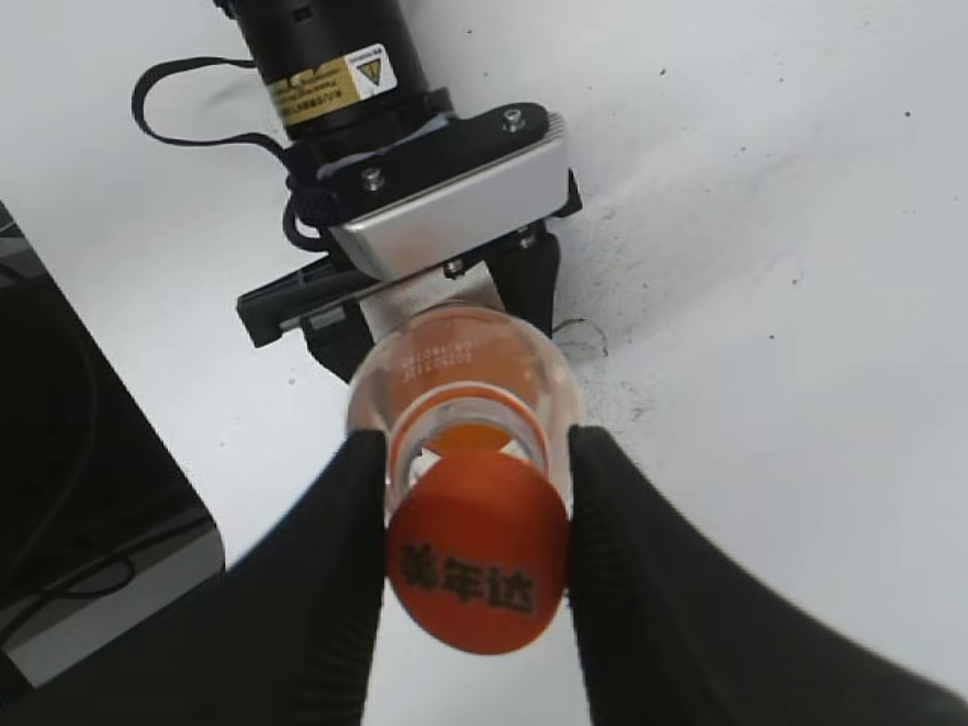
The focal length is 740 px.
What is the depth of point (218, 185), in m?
0.351
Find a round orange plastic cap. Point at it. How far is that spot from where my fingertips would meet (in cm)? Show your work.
Where the fingertips would meet: at (480, 489), depth ≈ 12.1 cm
Round orange plastic cap: at (478, 533), depth ≈ 10.5 cm
Ahead = object depth − fingertip depth = 10.5 − 12.1 = -1.6 cm
Right of the fingertips ≈ 0.0 cm
Down from the fingertips ≈ 0.3 cm
Distance = √(ahead² + right² + down²) = √((-1.6)² + 0.0² + 0.3²) = 1.6 cm
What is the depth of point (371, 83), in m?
0.250
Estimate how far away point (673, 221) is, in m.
0.356
